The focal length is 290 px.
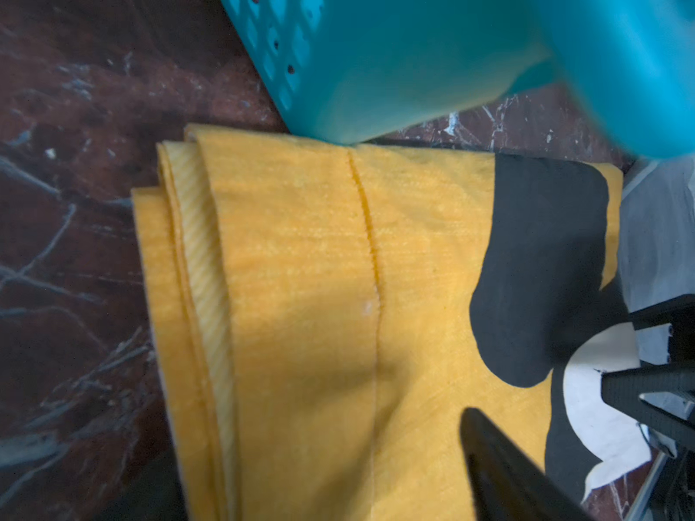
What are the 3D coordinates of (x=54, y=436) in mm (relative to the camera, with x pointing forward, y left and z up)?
(77, 79, -44)

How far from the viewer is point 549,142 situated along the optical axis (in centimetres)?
23.9

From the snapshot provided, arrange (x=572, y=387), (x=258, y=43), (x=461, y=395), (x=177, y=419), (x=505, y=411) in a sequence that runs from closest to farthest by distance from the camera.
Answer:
1. (x=177, y=419)
2. (x=258, y=43)
3. (x=461, y=395)
4. (x=505, y=411)
5. (x=572, y=387)

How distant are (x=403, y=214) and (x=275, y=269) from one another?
5.4 cm

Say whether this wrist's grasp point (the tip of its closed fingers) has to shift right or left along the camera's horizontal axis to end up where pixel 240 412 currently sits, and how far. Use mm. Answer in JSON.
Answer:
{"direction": "left", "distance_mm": 25}

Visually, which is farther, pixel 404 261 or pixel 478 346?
pixel 478 346

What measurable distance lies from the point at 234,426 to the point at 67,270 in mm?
63

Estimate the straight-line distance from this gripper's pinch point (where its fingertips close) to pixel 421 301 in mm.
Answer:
50

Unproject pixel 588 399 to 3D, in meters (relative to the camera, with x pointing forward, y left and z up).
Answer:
(0.192, -0.155, -0.084)

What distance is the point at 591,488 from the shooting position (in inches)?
8.18

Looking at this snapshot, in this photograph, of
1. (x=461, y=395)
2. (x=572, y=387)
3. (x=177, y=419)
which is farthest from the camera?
(x=572, y=387)

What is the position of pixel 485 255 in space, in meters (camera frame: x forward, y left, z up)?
(0.143, -0.067, 0.002)

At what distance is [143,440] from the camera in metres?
0.09

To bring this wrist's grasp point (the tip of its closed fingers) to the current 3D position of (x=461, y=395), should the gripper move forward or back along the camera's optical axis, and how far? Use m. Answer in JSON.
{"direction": "forward", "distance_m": 0.042}

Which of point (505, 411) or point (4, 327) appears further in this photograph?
point (505, 411)

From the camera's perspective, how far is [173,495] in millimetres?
69

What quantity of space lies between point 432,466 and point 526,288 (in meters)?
0.10

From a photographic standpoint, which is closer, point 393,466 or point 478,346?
point 393,466

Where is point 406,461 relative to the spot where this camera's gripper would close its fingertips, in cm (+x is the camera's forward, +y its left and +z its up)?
(1.8, -2.4, -2.3)

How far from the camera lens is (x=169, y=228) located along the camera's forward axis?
0.07 m

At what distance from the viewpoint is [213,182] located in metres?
0.07

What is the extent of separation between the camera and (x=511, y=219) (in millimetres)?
154

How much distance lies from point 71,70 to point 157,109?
0.89 inches

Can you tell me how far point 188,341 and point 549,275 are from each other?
194 millimetres

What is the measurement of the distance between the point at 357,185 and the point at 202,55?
7.3cm

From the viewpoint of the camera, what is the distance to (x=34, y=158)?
3.13 inches

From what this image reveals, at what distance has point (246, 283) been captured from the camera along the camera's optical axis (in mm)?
74
